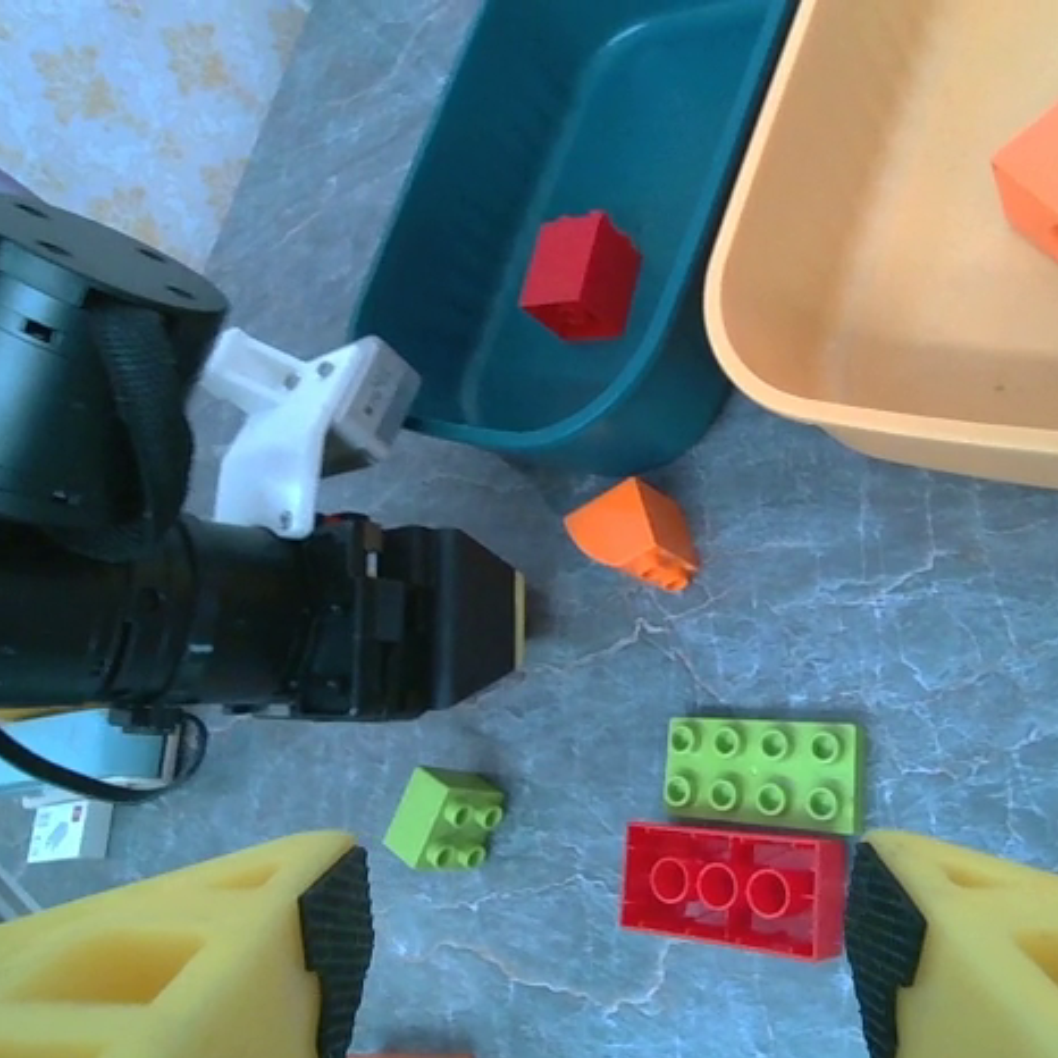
In pixel coordinates with the origin at the top-left and y increasing downward, which has the smaller y value: the red cube near (582, 273) or the green brick near (773, 773)?
Answer:
the red cube
If the box drawn around the green brick near (773, 773) is expanded until it covers the red cube near (582, 273) too, which vertical edge of the box stays where it was, the left or right one?
Answer:
right
After a 180-degree roll of the camera about its lens axis, is the red cube near (582, 273) pictured to the left or right of the green brick near (773, 773)?
Answer:
right
If the image is revealed gradually from the bottom up, which of the red cube near (582, 273) or the green brick near (773, 773) appears last?
Answer:
the red cube
